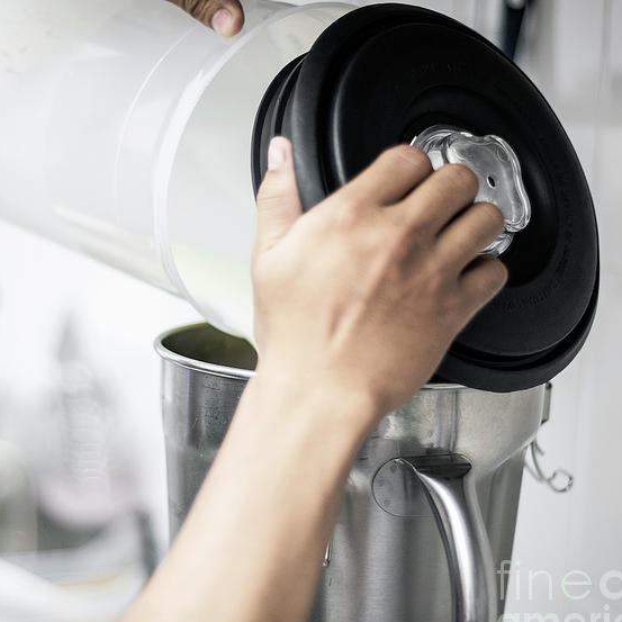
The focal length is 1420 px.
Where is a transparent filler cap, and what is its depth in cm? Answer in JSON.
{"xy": [487, 172], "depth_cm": 63.2}
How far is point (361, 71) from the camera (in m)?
0.628
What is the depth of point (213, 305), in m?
0.746
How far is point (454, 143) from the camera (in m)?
0.634
